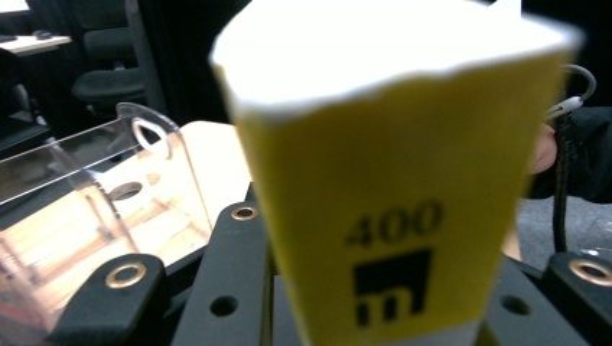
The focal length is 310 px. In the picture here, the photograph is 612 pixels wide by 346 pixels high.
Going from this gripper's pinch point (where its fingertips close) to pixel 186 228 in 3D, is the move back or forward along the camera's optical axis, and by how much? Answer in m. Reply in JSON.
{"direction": "forward", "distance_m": 0.276}

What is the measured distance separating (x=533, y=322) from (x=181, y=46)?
5.212 feet

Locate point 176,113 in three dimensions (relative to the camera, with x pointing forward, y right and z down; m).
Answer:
(1.505, -0.621, -0.291)

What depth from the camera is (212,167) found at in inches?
20.06

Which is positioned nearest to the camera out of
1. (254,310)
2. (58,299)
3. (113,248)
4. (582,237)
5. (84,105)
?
(254,310)

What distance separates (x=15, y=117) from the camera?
1568 millimetres

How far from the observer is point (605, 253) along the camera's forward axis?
3.463 ft

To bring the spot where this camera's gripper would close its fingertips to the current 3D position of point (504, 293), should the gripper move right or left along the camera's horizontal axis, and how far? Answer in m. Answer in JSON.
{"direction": "right", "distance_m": 0.026}

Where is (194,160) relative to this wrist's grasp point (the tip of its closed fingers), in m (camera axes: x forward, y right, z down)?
(0.421, -0.200, -0.024)

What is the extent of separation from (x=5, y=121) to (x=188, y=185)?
177.5cm

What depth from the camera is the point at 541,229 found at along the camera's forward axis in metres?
1.17

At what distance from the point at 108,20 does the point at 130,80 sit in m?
0.47

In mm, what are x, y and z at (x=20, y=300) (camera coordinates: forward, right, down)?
(267, -244, 109)

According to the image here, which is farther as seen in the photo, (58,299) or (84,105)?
(84,105)

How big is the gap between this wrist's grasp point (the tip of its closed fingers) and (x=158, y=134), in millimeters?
300

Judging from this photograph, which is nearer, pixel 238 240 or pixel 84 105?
pixel 238 240

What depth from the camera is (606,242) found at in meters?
1.09

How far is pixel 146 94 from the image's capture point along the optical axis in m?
1.48

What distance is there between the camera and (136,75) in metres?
1.84

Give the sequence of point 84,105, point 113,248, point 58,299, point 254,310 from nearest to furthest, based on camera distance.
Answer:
point 254,310 < point 58,299 < point 113,248 < point 84,105

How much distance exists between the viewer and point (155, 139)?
0.36 m

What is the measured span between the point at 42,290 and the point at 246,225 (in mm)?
377

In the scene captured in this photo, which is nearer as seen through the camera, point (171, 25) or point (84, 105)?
point (171, 25)

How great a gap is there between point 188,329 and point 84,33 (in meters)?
2.54

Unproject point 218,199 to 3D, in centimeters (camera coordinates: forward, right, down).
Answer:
(43.6, -12.1, 3.7)

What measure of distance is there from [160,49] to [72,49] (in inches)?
38.85

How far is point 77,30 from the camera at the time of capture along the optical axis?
193.5cm
